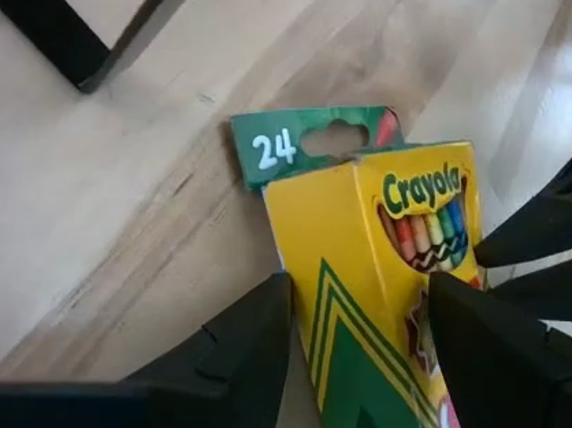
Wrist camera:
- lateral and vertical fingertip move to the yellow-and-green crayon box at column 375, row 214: right 0 cm, up 2 cm
